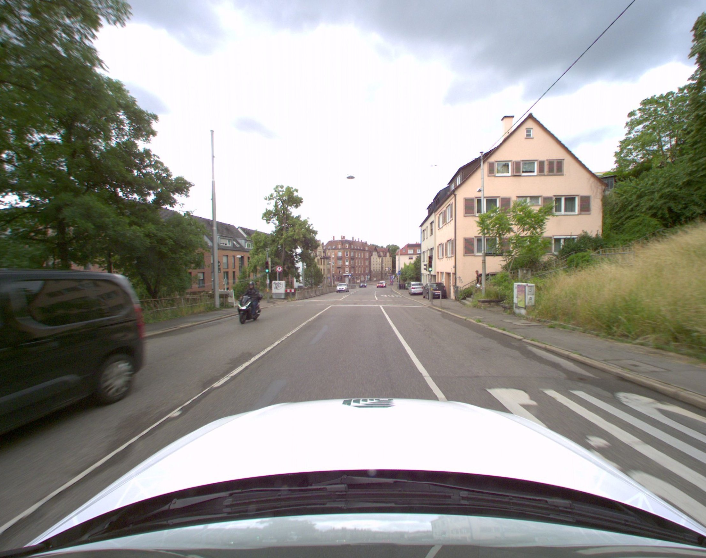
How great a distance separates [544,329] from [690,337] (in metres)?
3.67

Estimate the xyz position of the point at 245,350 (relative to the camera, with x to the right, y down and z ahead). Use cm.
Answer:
(-255, 167, 748)

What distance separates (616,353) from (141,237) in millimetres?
15555

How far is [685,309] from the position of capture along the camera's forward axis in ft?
20.0

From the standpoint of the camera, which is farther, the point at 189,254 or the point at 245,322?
the point at 189,254

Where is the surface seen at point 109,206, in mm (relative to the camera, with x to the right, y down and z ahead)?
(-9865, -2889, 12966)

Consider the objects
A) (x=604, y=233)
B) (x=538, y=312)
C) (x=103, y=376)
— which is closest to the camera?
(x=103, y=376)

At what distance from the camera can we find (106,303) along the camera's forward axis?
470 cm

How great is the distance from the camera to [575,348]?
6748mm

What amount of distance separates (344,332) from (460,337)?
3.47m

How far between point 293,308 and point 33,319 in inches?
664

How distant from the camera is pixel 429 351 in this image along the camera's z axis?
22.7 ft

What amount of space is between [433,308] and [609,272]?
919cm

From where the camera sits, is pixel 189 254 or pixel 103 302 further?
pixel 189 254

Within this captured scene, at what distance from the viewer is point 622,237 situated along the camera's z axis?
72.5ft

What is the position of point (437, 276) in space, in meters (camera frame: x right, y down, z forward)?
(8.94, -0.30, 32.61)

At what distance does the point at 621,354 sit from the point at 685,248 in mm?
9026

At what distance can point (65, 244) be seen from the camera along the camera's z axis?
1451 centimetres

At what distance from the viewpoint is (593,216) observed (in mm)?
22160

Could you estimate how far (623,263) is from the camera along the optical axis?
13.4 m

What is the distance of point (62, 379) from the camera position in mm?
3557

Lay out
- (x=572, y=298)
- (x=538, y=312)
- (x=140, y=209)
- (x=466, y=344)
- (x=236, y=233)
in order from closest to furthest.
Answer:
(x=466, y=344) < (x=572, y=298) < (x=538, y=312) < (x=140, y=209) < (x=236, y=233)

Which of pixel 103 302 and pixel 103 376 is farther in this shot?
pixel 103 302
